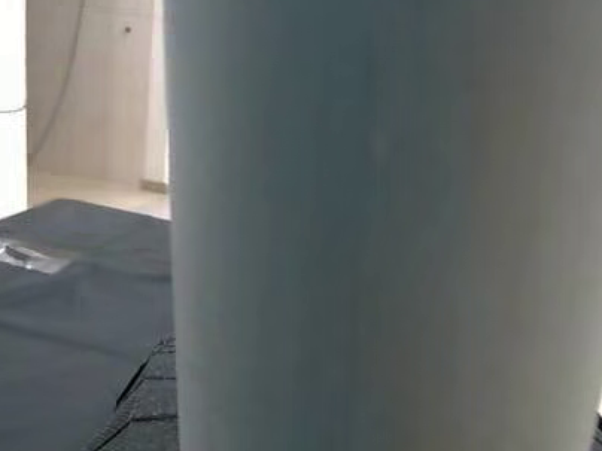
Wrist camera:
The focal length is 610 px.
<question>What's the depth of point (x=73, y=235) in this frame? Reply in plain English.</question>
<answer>Its depth is about 0.800 m.</answer>
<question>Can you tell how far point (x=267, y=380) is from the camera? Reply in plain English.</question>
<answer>The depth is 0.053 m.</answer>
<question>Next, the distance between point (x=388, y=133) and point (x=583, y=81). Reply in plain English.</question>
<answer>0.014 m</answer>
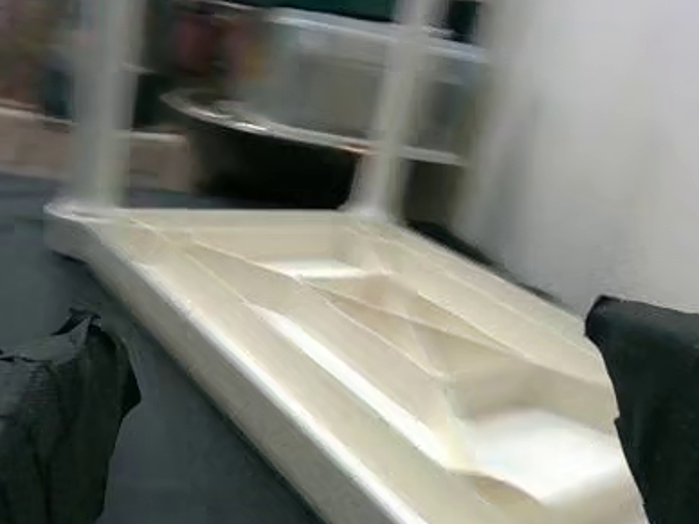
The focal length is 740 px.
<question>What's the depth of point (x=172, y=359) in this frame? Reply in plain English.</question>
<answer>Its depth is about 0.440 m.</answer>
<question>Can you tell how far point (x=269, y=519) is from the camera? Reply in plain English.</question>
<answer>The depth is 0.320 m.</answer>
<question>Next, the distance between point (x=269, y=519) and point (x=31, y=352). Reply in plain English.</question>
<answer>0.260 m</answer>
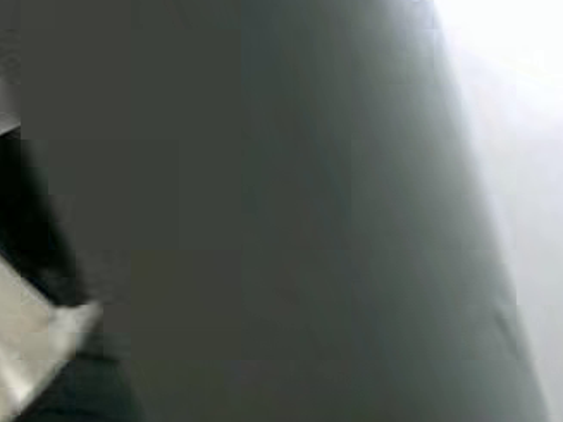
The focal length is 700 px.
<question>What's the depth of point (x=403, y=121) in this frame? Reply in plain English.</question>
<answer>Its depth is about 0.053 m.</answer>
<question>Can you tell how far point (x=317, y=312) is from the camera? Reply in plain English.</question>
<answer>The depth is 0.055 m.</answer>
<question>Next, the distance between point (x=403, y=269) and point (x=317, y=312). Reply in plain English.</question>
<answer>0.008 m</answer>
